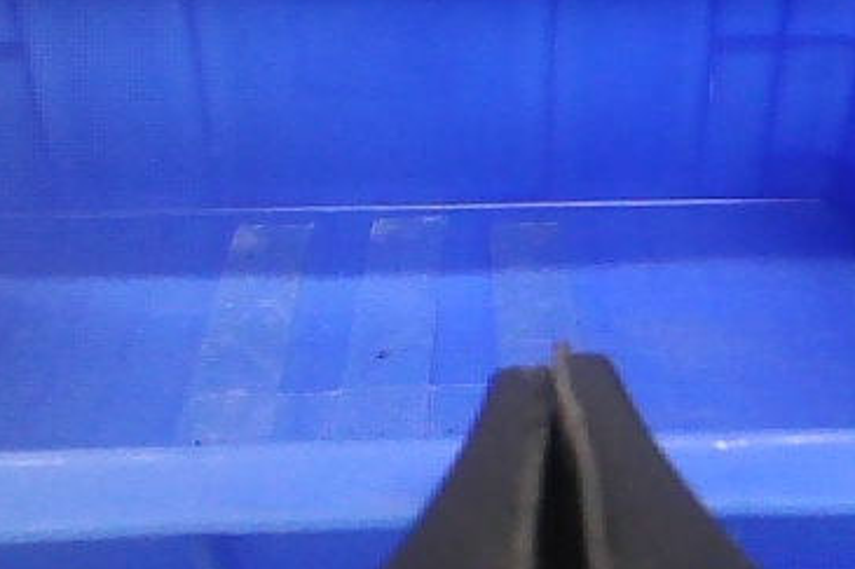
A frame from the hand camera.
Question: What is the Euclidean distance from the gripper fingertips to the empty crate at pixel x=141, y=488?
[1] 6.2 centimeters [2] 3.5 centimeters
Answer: 1

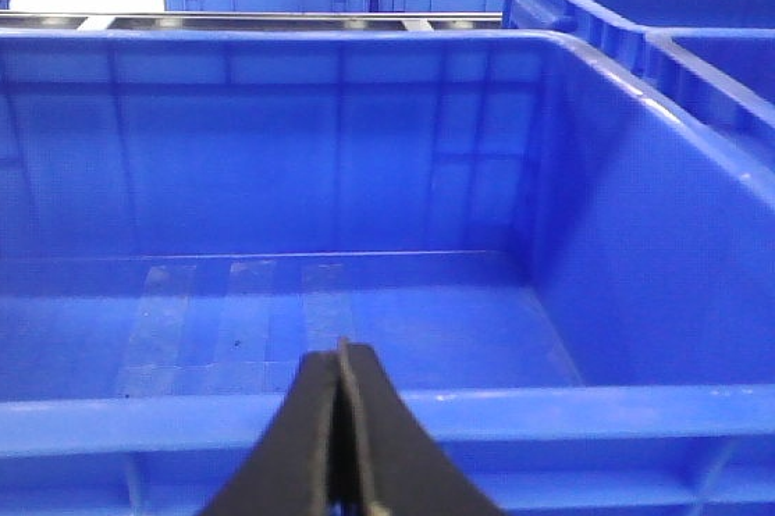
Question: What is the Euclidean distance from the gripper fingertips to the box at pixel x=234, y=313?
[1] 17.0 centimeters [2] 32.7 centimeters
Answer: 2

